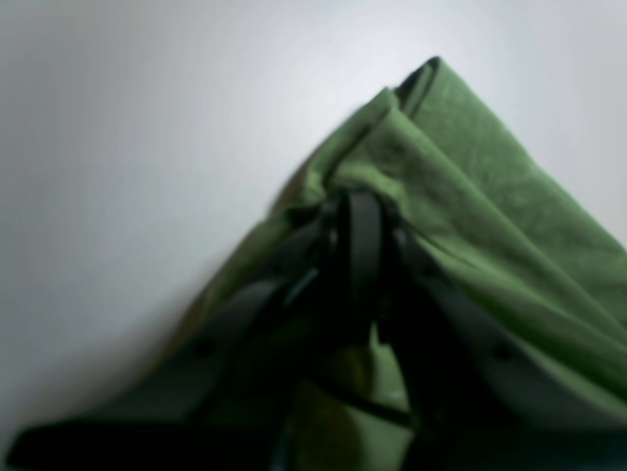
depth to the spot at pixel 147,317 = 0.113 metres
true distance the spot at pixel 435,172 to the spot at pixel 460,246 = 0.033 metres
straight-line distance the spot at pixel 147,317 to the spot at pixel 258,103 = 0.077 metres
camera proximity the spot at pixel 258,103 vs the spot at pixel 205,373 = the spot at pixel 205,373
